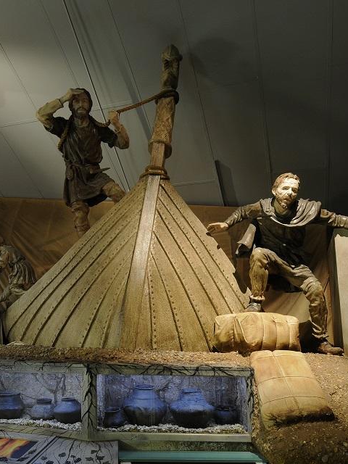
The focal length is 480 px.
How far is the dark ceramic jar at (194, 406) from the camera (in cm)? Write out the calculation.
Edge pixels: (169, 408), (214, 408)
Physical size ≈ 21.8 cm
Apparent size = 214 − 169 = 45 px
Distance from the camera = focal length × physical size / apparent size = 480 × 21.8 / 45 = 232.5 cm
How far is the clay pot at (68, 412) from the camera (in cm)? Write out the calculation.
Edge pixels: (52, 410), (81, 410)
Physical size ≈ 14.3 cm
Apparent size = 81 − 52 = 29 px
Distance from the camera = focal length × physical size / apparent size = 480 × 14.3 / 29 = 236.7 cm
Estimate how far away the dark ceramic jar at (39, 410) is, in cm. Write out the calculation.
Edge pixels: (28, 412), (53, 412)
Physical size ≈ 12.6 cm
Apparent size = 53 − 28 = 25 px
Distance from the camera = focal length × physical size / apparent size = 480 × 12.6 / 25 = 241.9 cm
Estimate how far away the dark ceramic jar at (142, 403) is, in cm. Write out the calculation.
Edge pixels: (123, 407), (166, 407)
Physical size ≈ 21.3 cm
Apparent size = 166 − 123 = 43 px
Distance from the camera = focal length × physical size / apparent size = 480 × 21.3 / 43 = 237.8 cm
